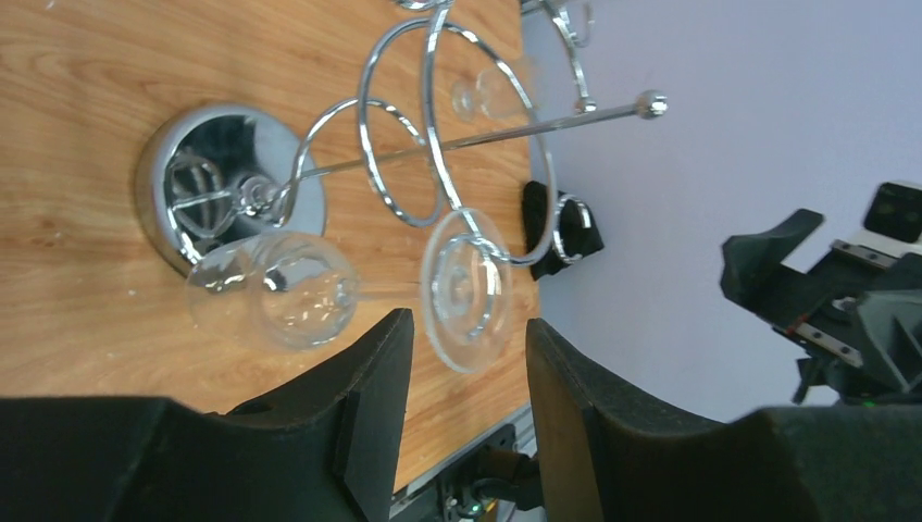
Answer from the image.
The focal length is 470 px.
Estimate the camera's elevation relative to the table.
It's 343 mm up.
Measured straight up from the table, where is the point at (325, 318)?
Its height is 151 mm.
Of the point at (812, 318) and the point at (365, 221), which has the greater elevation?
The point at (812, 318) is higher.
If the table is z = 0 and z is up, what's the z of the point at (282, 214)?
Its height is 29 mm.
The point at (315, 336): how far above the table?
It's 146 mm up.
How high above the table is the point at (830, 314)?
Its height is 390 mm.
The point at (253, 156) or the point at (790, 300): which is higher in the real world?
It's the point at (790, 300).
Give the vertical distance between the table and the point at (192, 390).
Its height is 0 mm.
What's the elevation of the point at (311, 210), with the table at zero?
Its height is 22 mm.
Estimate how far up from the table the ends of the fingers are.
The drop is 263 mm.
